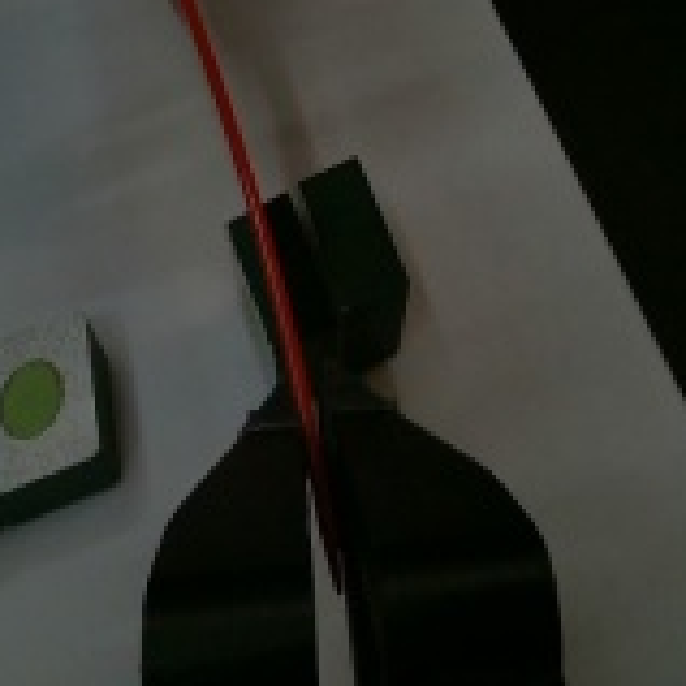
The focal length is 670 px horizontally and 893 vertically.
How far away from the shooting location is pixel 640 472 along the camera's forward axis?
0.654ft

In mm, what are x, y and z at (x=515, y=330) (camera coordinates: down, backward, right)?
(-3, -215, 55)

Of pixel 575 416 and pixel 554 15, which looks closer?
pixel 575 416

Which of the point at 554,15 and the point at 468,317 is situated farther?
the point at 554,15

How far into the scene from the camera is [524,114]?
0.806 ft

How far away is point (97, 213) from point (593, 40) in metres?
0.196

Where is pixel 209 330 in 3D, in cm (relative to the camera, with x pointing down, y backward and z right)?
(-0.3, -21.7, -4.4)

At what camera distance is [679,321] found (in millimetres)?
218

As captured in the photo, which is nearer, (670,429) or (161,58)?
(670,429)

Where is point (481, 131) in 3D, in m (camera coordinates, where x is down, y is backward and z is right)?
(-0.058, -0.243, 0.050)

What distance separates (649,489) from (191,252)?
0.153 meters

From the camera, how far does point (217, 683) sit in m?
0.075

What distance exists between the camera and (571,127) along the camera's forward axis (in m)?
0.244

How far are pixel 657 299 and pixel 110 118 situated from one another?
20.1 cm

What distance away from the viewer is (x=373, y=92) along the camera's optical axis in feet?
0.818

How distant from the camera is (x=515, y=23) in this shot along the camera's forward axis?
26.3 cm

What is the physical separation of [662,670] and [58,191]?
22.1cm

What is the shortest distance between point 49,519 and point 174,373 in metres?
0.049

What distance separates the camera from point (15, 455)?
7.19 inches

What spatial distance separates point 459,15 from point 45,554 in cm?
20.9

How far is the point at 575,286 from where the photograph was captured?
0.220 metres
